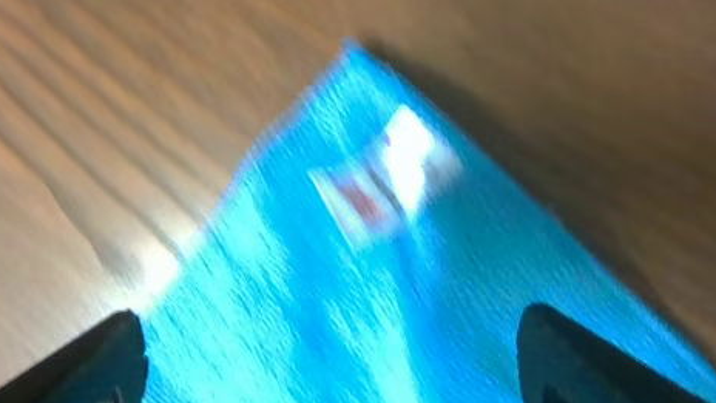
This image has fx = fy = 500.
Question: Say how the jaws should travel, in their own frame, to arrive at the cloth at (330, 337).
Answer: Right 0.1 inches; down 1.7 inches; forward 1.9 inches.

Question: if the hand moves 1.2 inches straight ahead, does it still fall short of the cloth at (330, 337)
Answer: Yes.

